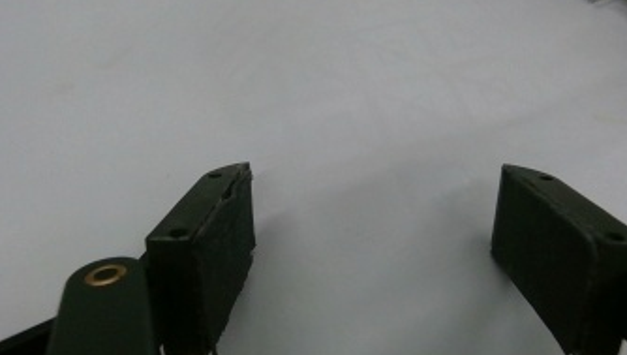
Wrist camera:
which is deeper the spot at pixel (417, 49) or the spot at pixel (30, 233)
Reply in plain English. Measured from the camera, the farther of the spot at pixel (417, 49) and the spot at pixel (30, 233) is the spot at pixel (417, 49).
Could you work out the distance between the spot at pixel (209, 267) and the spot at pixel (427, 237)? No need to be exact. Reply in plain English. Between the spot at pixel (209, 267) and the spot at pixel (427, 237), the distance is 6 cm.
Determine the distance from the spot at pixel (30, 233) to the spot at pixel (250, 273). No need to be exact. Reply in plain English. As the crow flies, the spot at pixel (30, 233) to the spot at pixel (250, 273) is 6 cm.
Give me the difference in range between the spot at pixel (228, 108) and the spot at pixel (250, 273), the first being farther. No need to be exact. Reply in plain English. Behind the spot at pixel (250, 273), at a greater camera distance, sits the spot at pixel (228, 108), by 3 cm.
